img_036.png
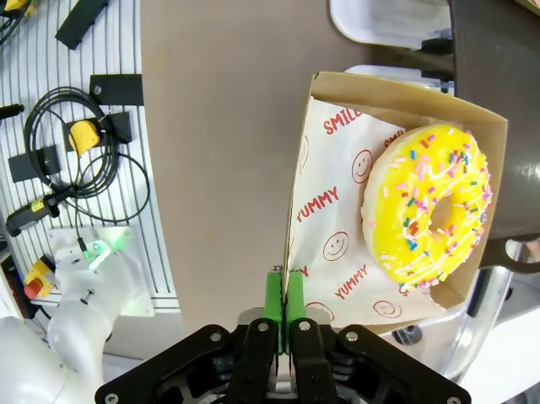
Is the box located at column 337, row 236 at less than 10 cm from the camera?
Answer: No.
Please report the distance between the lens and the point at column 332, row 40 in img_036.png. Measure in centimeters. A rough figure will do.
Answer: 36
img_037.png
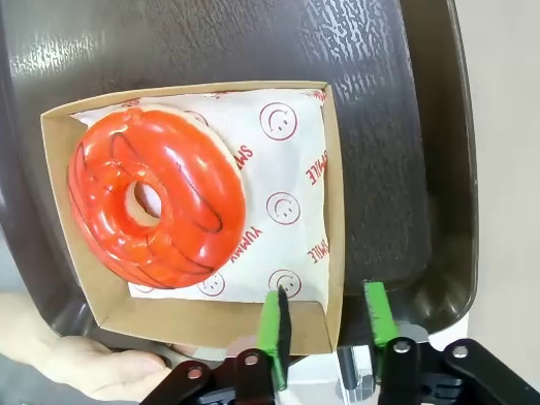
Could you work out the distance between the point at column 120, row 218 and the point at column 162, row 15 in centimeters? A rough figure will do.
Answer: 11
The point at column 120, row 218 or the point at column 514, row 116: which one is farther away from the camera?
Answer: point at column 514, row 116
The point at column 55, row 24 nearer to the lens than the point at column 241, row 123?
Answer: No.
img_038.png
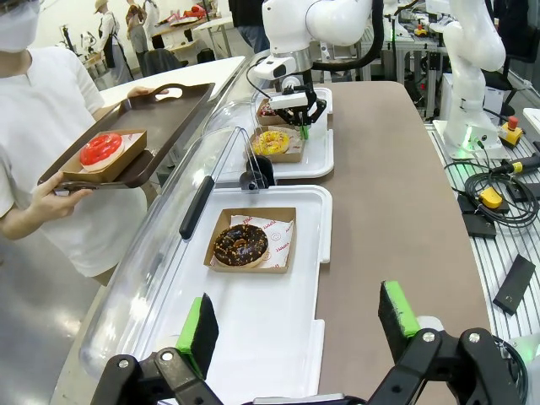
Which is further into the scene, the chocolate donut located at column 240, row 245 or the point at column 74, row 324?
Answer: point at column 74, row 324
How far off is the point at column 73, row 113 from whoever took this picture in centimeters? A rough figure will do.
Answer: 61
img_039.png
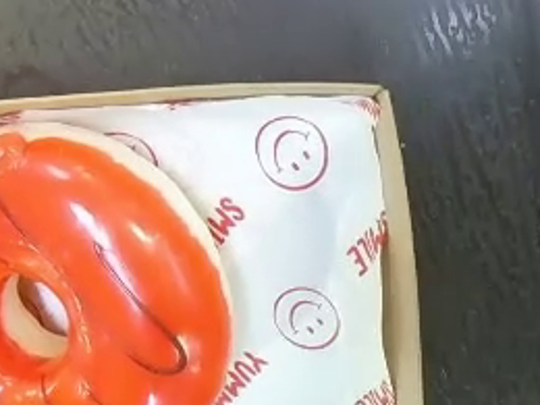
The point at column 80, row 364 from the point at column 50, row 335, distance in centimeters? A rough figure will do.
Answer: 2
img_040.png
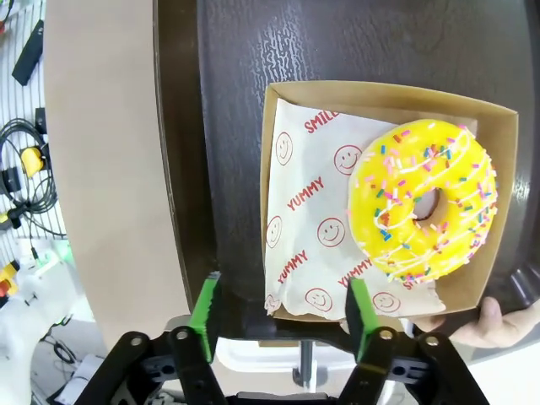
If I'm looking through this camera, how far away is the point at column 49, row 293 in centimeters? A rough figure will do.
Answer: 54
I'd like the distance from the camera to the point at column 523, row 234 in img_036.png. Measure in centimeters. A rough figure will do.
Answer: 26
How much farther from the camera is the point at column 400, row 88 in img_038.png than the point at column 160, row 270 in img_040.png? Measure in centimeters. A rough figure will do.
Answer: 45
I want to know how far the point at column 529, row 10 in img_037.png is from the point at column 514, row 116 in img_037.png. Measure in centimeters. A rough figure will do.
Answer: 12
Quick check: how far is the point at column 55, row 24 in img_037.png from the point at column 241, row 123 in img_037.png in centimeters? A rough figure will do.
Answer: 15
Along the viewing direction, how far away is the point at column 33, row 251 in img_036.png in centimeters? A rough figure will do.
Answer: 60
